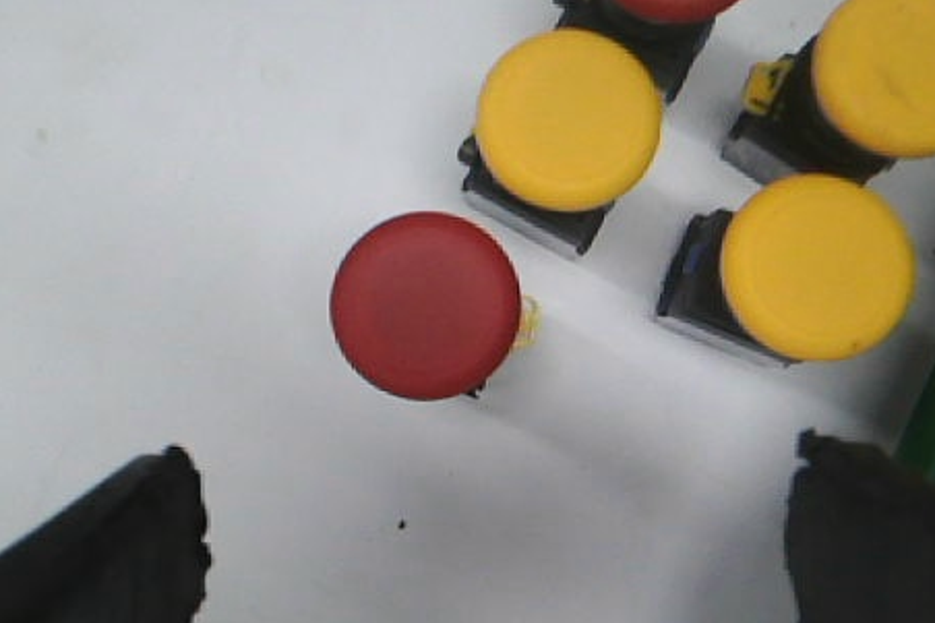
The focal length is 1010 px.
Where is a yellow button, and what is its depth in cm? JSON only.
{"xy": [567, 125], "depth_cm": 20.6}
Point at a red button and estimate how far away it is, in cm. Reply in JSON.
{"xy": [425, 294], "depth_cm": 20.1}
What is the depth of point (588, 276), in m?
0.28
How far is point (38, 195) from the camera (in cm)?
27.7
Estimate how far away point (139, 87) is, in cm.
28.1
